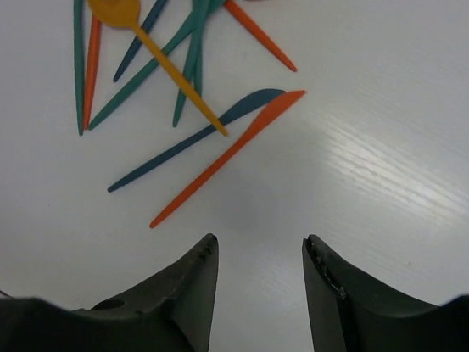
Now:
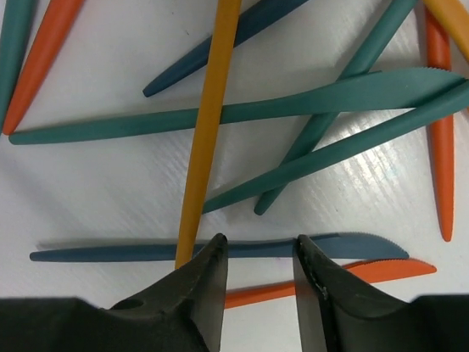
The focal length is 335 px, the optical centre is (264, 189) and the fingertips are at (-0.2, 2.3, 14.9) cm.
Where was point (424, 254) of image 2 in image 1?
[292, 86]
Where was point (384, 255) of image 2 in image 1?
[272, 97]
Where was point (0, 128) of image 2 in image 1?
[83, 127]
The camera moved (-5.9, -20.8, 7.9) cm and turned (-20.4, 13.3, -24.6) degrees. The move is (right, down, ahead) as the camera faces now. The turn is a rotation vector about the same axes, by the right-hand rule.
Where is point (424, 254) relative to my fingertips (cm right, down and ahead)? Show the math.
In image 1: (292, 86)
Lens distortion: small
Without the rotation = (292, 86) rotated by (20.4, -13.3, 24.6) degrees = (290, -53)
Parallax in y = -53 - 254 = -307 px
Pixels from centre = -53 - 189 = -242 px
Depth = (focal length * move down - pixels from centre * move ahead) / parallax = (335 * (-20.8) - (-242) * 7.9) / (-307) = (-6968 - (-1911.8)) / (-307) = -5056.2 / (-307) = 16.5 cm
Right of the camera = (x - centre x) * depth / focal length = (424 - 264) * 16.5 / 335 = 7.9 cm
Down from the camera = (y - centre y) * depth / focal length = (254 - 189) * 16.5 / 335 = 3.2 cm
Offset = (right, down, depth) - fingertips = (7.9, 3.2, 16.5) - (-0.2, 2.3, 14.9) = (8.1, 0.9, 1.6) cm
Would closing now pinch that exact spot? no
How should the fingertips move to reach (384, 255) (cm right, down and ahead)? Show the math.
In image 1: (272, 97)
Lens distortion: small
Without the rotation = (272, 97) rotated by (20.4, -13.3, 24.6) degrees = (264, -53)
Parallax in y = -53 - 255 = -308 px
Pixels from centre = -53 - 189 = -242 px
Depth = (focal length * move down - pixels from centre * move ahead) / parallax = (335 * (-20.8) - (-242) * 7.9) / (-308) = (-6968 - (-1911.8)) / (-308) = -5056.2 / (-308) = 16.4 cm
Right of the camera = (x - centre x) * depth / focal length = (384 - 264) * 16.4 / 335 = 5.9 cm
Down from the camera = (y - centre y) * depth / focal length = (255 - 189) * 16.4 / 335 = 3.2 cm
Offset = (right, down, depth) - fingertips = (5.9, 3.2, 16.4) - (-0.2, 2.3, 14.9) = (6.1, 0.9, 1.5) cm
Would closing now pinch that exact spot? no
